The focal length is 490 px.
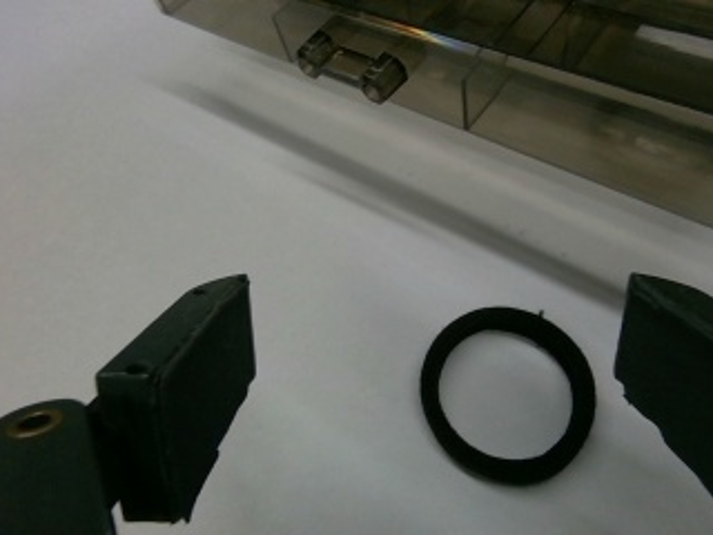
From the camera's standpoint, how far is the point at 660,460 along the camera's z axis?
0.112 metres

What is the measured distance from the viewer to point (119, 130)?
227 millimetres

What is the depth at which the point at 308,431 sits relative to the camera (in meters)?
0.133

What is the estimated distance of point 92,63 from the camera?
0.864 feet

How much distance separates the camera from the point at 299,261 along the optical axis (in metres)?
0.165

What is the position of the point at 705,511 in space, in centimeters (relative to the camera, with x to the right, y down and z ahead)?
(8.0, 5.6, 10.4)

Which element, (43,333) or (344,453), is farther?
(43,333)

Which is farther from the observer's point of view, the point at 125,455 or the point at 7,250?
the point at 7,250

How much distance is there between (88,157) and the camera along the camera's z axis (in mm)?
220

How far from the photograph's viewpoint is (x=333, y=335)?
148 mm

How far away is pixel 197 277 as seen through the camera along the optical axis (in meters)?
0.170

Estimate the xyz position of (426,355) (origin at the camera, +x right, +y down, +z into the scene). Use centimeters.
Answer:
(2.0, 2.4, 13.4)

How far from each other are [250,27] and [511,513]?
0.558 feet

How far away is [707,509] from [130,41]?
1.038 ft

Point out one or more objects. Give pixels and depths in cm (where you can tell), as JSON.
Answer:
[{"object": "smoky translucent plastic drawer box", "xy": [575, 76], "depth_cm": 9.9}, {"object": "small flat black rubber ring", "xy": [506, 393]}]

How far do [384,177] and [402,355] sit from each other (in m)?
0.071
